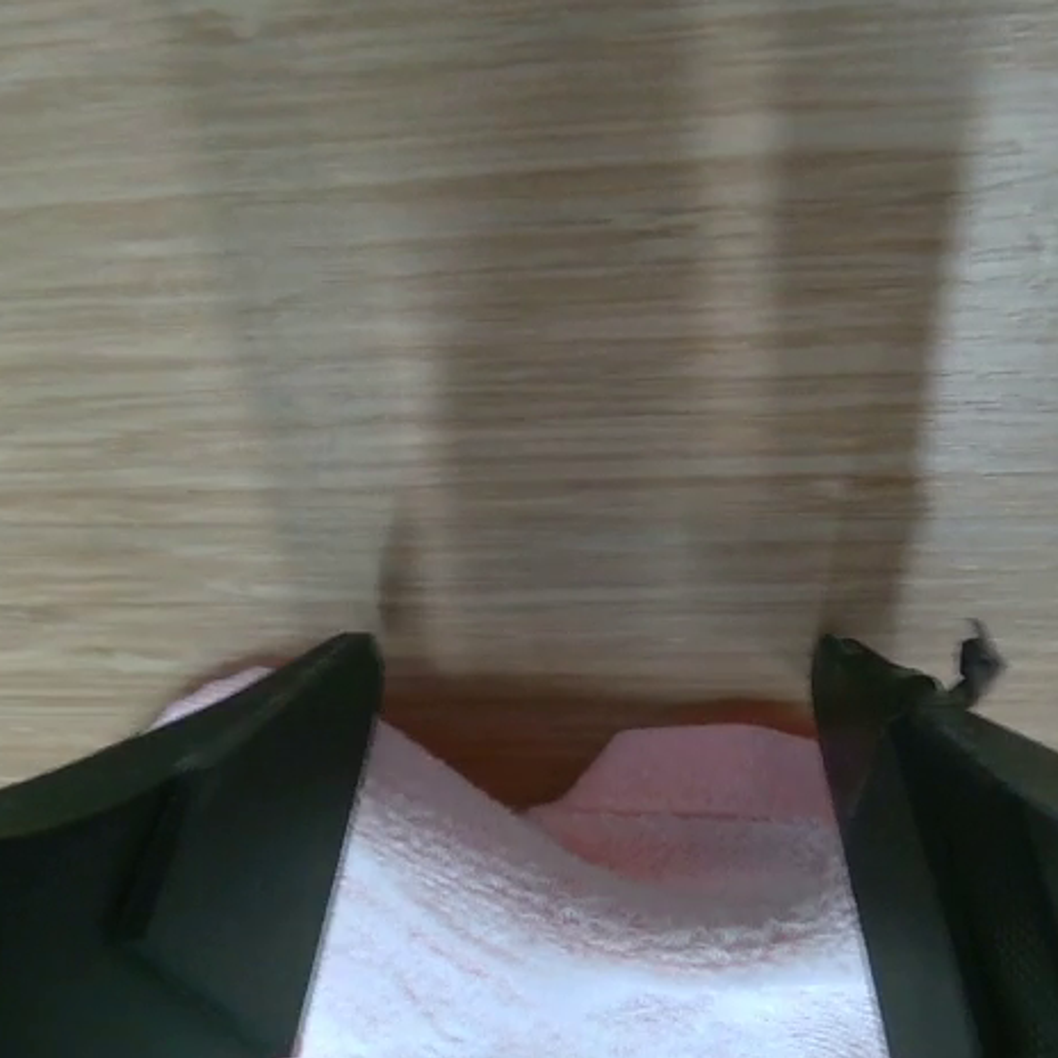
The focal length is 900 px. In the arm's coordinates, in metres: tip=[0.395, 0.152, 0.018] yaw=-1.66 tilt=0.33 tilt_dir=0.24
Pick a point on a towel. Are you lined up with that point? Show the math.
Towel: at (641, 936)
Going straight down, the gripper lands at: (594, 638)
Error right in the picture ≈ 0.012 m
Error up in the picture ≈ -0.043 m
Picture right, in the arm's axes = (cos(yaw), sin(yaw)) = (cos(-1.66), sin(-1.66)) = (-0.089, -0.996)
Picture up, in the arm's axes = (-sin(yaw), cos(yaw)) = (0.996, -0.089)
Move = error right × picture right + error up × picture up = 0.012 × (-0.089, -0.996) + (-0.043) × (0.996, -0.089) = (-0.044, -0.008) m
New position = tip + move = (0.395, 0.152) + (-0.044, -0.008) = (0.351, 0.144) m
Distance to move = √((-0.044)² + (-0.008)²) = 0.045 m
Lined up (within 0.02 m)? 0.045 ≥ 0.02, so no
